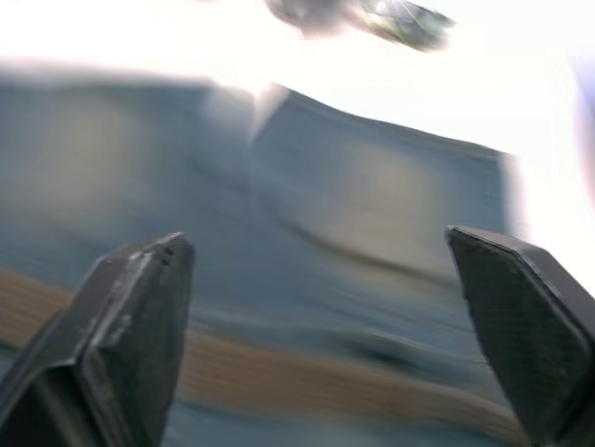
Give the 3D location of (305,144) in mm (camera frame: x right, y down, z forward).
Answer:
(8, -75, 358)

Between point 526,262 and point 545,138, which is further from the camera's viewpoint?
point 545,138

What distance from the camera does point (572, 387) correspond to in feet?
0.20

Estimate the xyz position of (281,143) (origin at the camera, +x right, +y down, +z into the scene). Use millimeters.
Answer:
(-15, -76, 356)

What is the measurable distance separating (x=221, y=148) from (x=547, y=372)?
1.048ft

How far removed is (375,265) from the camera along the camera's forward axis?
0.877 feet

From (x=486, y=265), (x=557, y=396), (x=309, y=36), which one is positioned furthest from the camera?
(x=309, y=36)

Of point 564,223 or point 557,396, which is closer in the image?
point 557,396

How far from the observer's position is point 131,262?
0.235ft

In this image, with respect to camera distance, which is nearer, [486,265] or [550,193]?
[486,265]

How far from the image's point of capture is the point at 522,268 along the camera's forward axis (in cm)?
7.1

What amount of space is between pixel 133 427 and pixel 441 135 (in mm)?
381

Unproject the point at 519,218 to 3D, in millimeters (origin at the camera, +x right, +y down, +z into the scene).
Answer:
(180, -4, 301)

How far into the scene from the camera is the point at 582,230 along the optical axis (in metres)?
0.29

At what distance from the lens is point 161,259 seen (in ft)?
0.25

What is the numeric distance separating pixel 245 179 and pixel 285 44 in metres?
0.29

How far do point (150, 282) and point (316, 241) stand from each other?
214 mm

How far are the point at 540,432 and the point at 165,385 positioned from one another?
7.2 cm

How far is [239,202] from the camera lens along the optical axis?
0.30 metres

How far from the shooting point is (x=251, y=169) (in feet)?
1.08

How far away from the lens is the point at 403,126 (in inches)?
15.02

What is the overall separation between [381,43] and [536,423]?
1.845 ft

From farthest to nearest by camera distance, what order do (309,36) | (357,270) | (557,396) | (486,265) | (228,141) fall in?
(309,36) > (228,141) > (357,270) > (486,265) > (557,396)
